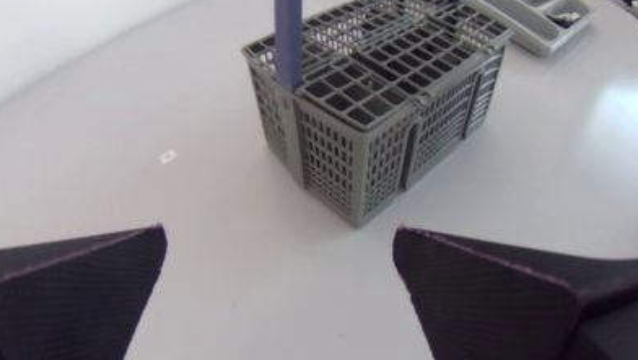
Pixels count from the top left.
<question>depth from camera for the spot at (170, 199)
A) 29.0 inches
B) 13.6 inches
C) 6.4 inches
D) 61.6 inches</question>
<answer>B)</answer>
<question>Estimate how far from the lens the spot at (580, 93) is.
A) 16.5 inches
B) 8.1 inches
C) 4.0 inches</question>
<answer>A)</answer>
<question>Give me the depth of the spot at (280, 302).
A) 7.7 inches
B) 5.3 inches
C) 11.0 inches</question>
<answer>C)</answer>
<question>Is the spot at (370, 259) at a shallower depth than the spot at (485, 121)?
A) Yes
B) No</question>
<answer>A)</answer>
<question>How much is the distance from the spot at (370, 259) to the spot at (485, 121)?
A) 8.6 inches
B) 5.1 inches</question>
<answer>A)</answer>
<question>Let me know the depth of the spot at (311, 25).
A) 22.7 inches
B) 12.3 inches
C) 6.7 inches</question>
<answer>B)</answer>
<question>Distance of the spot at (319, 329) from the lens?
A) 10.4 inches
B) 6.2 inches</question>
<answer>A)</answer>
